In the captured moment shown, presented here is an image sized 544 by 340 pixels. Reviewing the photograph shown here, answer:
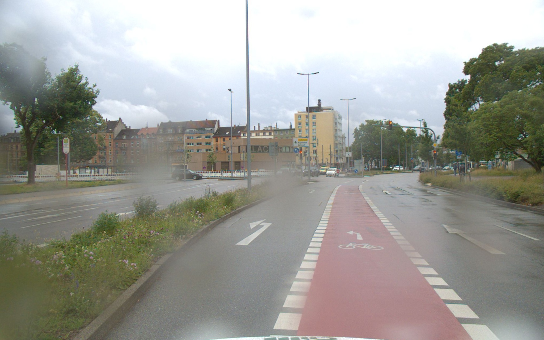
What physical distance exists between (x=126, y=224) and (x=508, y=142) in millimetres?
42916

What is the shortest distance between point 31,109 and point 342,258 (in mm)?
37739

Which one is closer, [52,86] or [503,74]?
[52,86]

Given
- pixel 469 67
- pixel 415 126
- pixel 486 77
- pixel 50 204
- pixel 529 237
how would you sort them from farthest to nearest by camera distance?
pixel 469 67 → pixel 486 77 → pixel 415 126 → pixel 50 204 → pixel 529 237

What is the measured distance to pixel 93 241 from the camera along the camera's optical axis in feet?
27.9

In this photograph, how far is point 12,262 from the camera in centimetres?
615

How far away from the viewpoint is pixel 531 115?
1828 cm

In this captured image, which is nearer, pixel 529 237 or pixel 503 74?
pixel 529 237

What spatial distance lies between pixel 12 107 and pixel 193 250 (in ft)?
115

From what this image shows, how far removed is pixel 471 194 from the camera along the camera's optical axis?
87.9ft

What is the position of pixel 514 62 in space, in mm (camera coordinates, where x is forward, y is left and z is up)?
(70343, -36588, 15390)

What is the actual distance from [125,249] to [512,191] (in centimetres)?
1917

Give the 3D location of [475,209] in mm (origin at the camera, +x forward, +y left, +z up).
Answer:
(17999, -7809, -1586)

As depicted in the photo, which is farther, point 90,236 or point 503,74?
point 503,74

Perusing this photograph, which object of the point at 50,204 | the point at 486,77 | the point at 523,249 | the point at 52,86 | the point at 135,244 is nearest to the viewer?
the point at 135,244

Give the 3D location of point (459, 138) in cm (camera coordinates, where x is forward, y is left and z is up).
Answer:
(3171, -1266, 187)

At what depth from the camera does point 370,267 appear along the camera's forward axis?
7098 millimetres

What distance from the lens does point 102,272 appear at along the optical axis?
5.36 m

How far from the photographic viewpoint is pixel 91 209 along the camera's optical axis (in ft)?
64.7

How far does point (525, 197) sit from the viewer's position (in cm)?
1999

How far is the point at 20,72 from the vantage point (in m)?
36.4

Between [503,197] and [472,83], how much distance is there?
56964 millimetres

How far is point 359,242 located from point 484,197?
56.4ft
